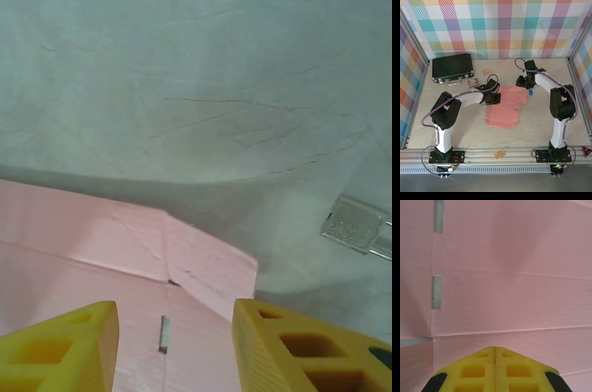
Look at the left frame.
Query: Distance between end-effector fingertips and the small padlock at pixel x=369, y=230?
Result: Something like 0.085 m.
